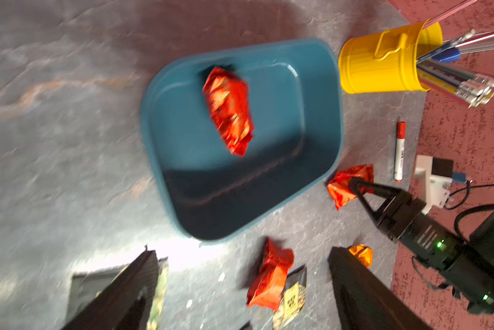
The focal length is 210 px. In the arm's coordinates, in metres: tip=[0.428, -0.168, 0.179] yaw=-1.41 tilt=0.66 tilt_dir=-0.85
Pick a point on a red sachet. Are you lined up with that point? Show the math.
Red sachet: pixel (224, 89)
Going straight down, the gripper lands at: (163, 172)
Error right in the picture ≈ 0.056 m
Error up in the picture ≈ 0.080 m
Picture right, in the arm's axes = (cos(yaw), sin(yaw)) = (cos(-1.41), sin(-1.41)) = (0.160, -0.987)
Picture up, in the arm's axes = (-sin(yaw), cos(yaw)) = (0.987, 0.160)
Move = error right · picture right + error up · picture up = 0.056 · (0.160, -0.987) + 0.080 · (0.987, 0.160) = (0.088, -0.042) m
New position = tip + move = (0.428, -0.168) + (0.088, -0.042) = (0.516, -0.210) m
Length of the move = √(0.088² + (-0.042)²) = 0.098 m
Lined up (within 0.02 m)? 0.098 ≥ 0.02, so no
